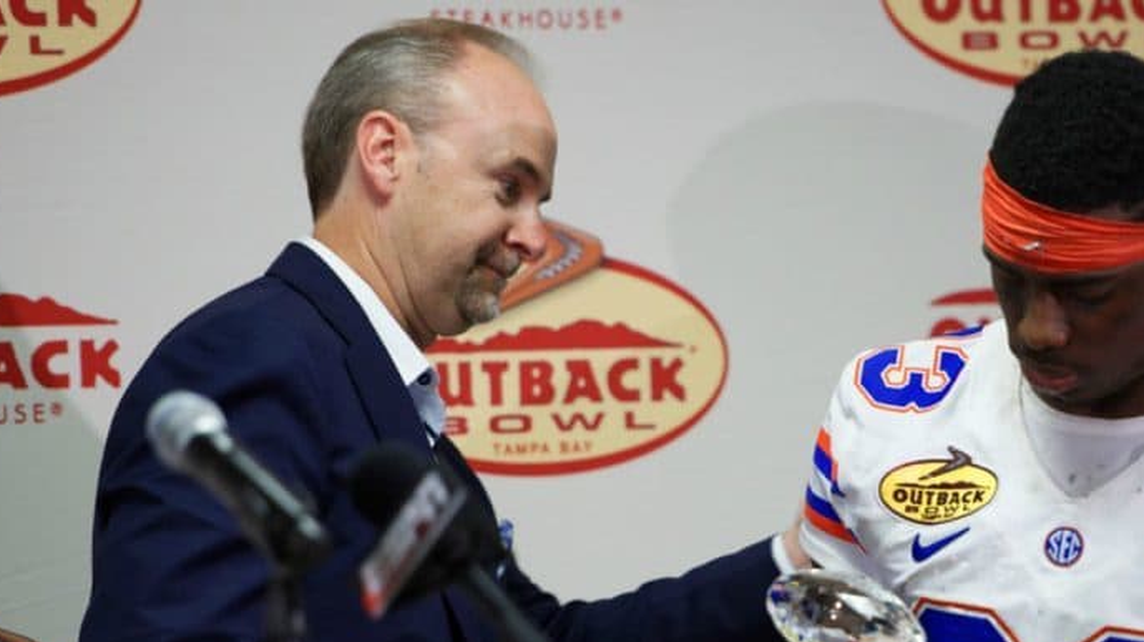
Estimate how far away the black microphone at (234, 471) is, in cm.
357.2
